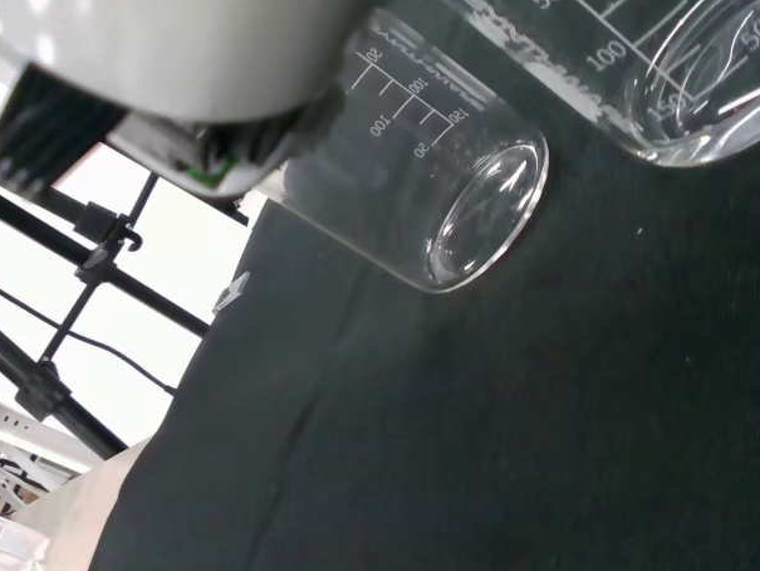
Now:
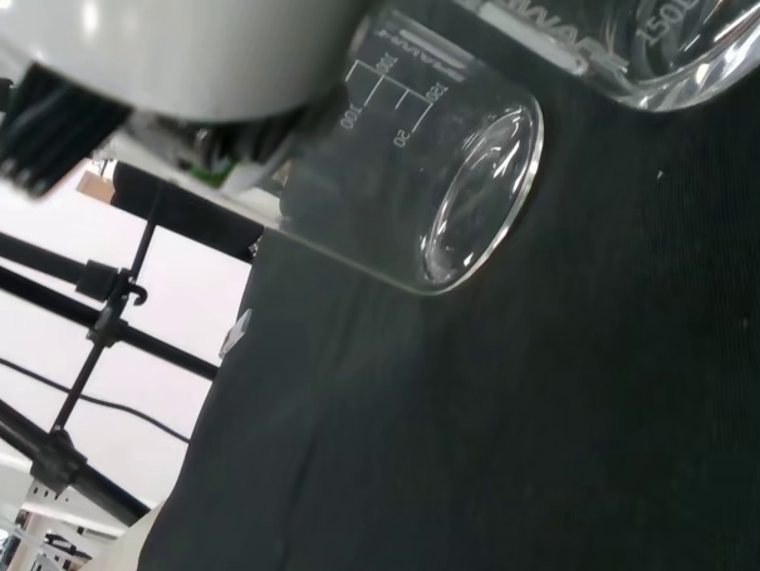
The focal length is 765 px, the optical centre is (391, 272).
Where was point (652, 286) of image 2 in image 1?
[621, 319]
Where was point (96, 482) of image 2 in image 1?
[76, 414]
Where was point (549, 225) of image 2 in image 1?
[544, 251]
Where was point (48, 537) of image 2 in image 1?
[0, 461]
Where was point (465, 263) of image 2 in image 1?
[466, 269]
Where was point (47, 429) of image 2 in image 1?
[35, 359]
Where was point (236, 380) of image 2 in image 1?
[231, 336]
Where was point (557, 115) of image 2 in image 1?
[562, 154]
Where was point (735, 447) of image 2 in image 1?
[665, 453]
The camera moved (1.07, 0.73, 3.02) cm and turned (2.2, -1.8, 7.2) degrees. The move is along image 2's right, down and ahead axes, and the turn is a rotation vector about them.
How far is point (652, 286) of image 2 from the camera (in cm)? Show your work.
Match in image 1: (621, 319)
Lens distortion: small
Without the rotation = (621, 319) rotated by (-2.2, 1.8, -7.2) degrees = (654, 318)
Shift in y = 318 - 286 = 32 px
Pixels from centre = 318 - 272 = 46 px
Depth = (focal length * move down - pixels from centre * move ahead) / shift = (765 * 0.73 - 46 * 3.02) / 32 = (558.45 - 138.92) / 32 = 419.53 / 32 = 13.1 cm
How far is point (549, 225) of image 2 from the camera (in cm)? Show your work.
Match in image 1: (544, 251)
Lens distortion: small
Without the rotation = (544, 251) rotated by (-2.2, 1.8, -7.2) degrees = (567, 260)
Shift in y = 260 - 225 = 35 px
Pixels from centre = 260 - 272 = -12 px
Depth = (focal length * move down - pixels from centre * move ahead) / shift = (765 * 0.73 - (-12) * 3.02) / 35 = (558.45 - (-36.24)) / 35 = 594.69 / 35 = 17.0 cm
